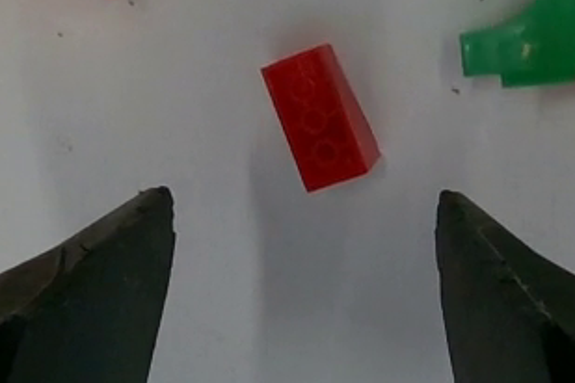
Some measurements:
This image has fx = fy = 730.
**4 centimetres wide hole, the small red brick pass or not**
Yes

**Let me know the length of the small red brick. Use centimetres. A rough figure will do. Don't use digits.**
Three centimetres

